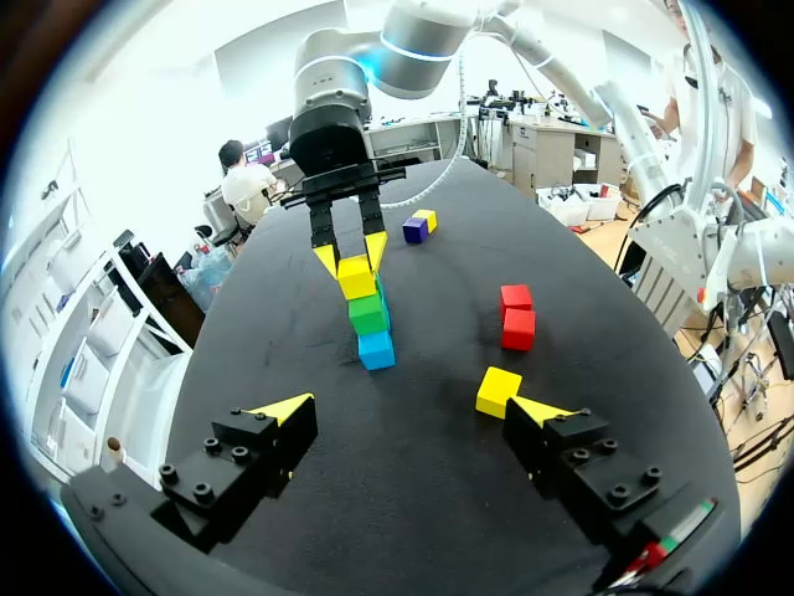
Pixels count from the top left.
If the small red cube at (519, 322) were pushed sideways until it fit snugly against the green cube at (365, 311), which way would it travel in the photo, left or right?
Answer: left
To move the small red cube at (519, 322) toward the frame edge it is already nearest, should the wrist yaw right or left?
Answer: left
